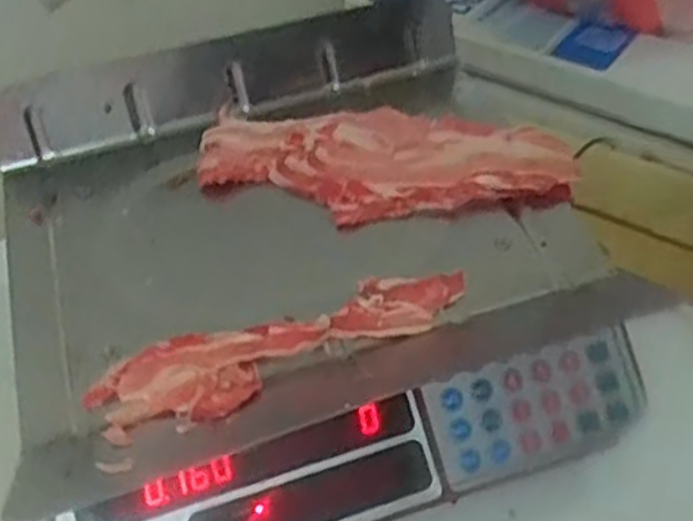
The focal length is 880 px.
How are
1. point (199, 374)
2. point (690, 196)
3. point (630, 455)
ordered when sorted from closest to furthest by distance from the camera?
point (199, 374)
point (630, 455)
point (690, 196)

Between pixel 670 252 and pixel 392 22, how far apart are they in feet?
1.237

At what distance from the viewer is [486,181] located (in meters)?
0.563

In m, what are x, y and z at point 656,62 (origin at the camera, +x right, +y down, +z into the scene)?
(0.307, -0.195, 0.861)

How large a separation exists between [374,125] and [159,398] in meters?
0.239

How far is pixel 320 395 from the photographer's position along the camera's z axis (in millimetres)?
450

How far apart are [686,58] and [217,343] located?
61.2cm

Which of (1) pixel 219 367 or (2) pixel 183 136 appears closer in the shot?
(1) pixel 219 367

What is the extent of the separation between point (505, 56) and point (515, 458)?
1.691 feet

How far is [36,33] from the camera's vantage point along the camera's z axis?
0.980m

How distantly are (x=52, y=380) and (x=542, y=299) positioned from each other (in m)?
0.278

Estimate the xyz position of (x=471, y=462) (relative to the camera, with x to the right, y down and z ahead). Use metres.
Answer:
(0.073, 0.118, 0.508)

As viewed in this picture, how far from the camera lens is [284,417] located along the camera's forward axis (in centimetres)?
44.7

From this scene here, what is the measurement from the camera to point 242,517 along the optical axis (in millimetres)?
486

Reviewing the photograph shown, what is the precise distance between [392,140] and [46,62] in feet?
1.887

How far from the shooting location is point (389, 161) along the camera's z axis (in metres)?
0.577

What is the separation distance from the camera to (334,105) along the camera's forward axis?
66.9 cm

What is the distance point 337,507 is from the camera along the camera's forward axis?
49.5 centimetres

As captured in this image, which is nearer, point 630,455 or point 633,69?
point 630,455

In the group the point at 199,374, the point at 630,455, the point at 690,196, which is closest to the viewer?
the point at 199,374

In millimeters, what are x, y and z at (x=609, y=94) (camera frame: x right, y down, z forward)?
(259, -163, 859)

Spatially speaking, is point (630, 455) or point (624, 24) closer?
point (630, 455)

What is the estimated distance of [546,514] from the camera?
0.512 metres
